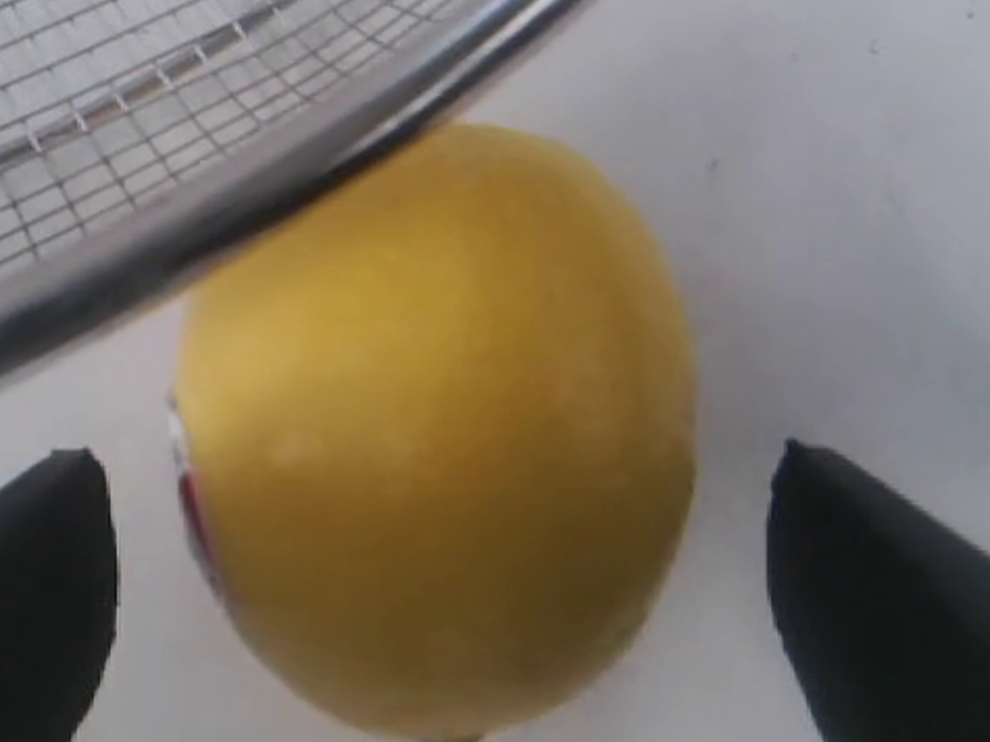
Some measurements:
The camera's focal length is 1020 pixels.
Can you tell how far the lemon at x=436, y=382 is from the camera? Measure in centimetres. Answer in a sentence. The lemon at x=436, y=382 is at a depth of 9.2 cm.
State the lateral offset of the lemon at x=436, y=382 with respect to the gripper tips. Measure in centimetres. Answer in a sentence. The left/right displacement of the lemon at x=436, y=382 relative to the tool tip is 0.1 cm left.
